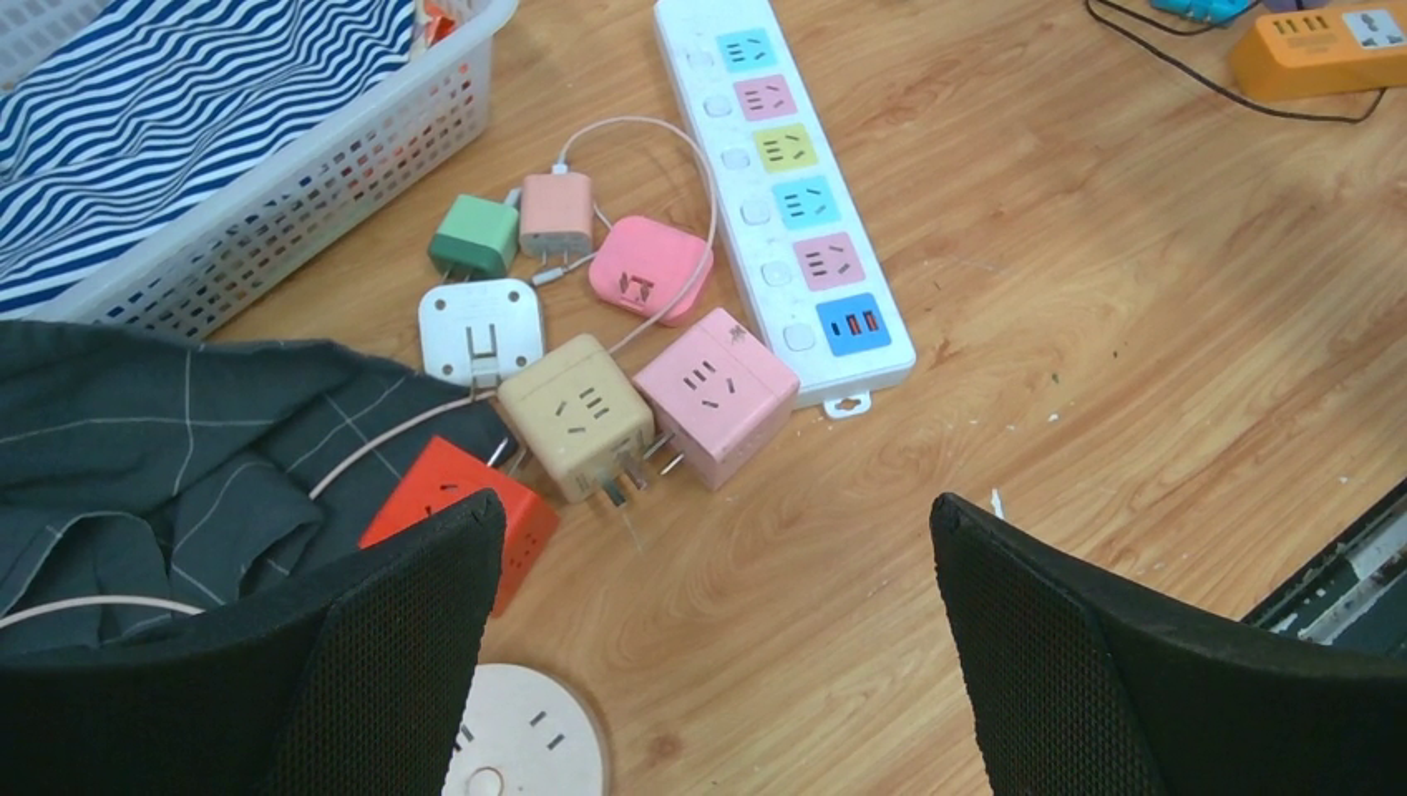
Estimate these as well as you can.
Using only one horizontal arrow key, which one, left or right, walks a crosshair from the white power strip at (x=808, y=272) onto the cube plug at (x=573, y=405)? left
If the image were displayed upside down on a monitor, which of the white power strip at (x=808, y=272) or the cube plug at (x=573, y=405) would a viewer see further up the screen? the cube plug
